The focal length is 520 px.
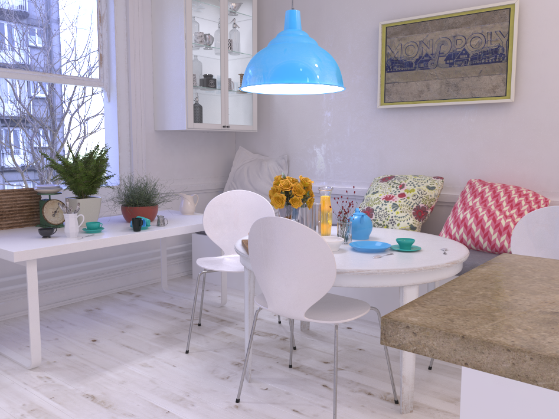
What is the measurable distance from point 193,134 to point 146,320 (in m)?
1.83

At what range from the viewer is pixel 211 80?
4146 mm

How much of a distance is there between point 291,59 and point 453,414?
1.75 metres

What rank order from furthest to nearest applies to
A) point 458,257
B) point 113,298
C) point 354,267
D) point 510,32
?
point 113,298 > point 510,32 > point 458,257 > point 354,267

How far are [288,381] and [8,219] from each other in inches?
74.9

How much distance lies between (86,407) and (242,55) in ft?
10.1

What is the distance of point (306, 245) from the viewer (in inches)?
77.3

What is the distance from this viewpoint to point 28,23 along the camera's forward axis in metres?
3.54

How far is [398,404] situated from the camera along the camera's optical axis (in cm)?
228

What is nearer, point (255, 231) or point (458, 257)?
point (255, 231)

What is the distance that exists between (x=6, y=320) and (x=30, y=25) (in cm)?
197

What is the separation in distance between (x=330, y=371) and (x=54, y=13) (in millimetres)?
3043

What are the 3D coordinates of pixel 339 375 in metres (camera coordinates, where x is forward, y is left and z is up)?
(2.57, -0.29, -0.81)

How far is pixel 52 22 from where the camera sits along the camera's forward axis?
366cm

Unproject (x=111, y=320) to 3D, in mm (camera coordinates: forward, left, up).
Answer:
(3366, 1075, -709)

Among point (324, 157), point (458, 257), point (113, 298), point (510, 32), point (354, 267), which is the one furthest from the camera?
point (324, 157)

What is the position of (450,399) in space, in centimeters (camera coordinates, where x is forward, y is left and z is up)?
(233, -76, -84)

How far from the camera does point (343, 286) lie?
2097 mm

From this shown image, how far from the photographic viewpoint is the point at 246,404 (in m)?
2.27

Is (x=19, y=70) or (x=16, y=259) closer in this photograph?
(x=16, y=259)

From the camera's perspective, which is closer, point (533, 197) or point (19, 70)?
point (533, 197)

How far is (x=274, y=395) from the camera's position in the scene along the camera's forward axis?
7.75ft

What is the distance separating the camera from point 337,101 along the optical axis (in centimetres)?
422
